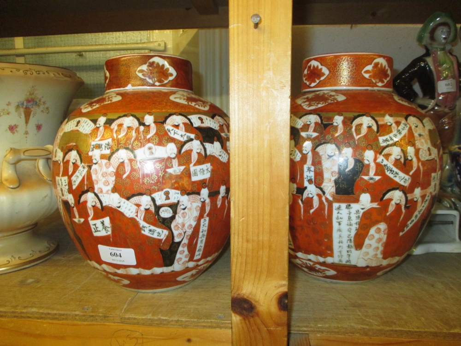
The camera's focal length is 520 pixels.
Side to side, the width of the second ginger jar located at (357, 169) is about 0.161 m.
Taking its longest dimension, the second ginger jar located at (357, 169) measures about 0.244 m.
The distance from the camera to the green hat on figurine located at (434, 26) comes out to 0.675 m.
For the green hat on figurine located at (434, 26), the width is 0.052 m.
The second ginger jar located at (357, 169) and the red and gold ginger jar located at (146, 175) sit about 0.217 m from each other.
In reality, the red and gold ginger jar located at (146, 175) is 0.182 m wide.
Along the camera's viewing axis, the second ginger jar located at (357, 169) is 0.540 m out.
